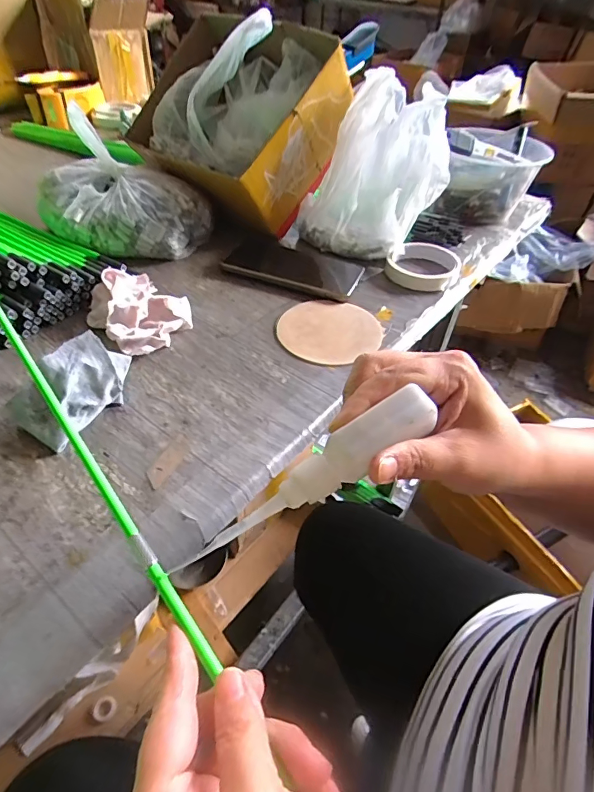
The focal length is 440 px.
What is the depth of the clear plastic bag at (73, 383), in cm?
35.0
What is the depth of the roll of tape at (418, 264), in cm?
53.5
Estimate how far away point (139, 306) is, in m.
0.42
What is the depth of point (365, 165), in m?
0.47
